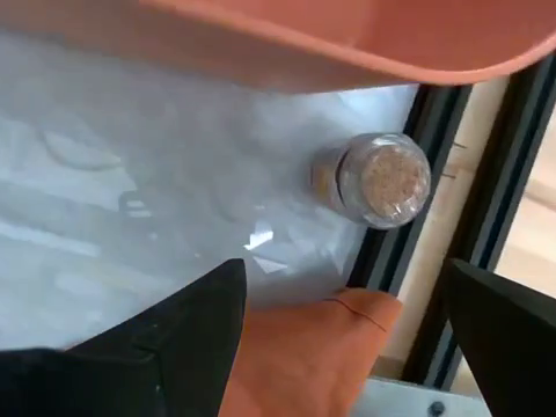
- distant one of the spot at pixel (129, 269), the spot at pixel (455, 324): spot at pixel (129, 269)
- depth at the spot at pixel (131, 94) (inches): 7.2
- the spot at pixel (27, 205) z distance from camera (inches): 7.1
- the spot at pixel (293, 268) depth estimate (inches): 8.0
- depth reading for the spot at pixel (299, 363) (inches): 6.5
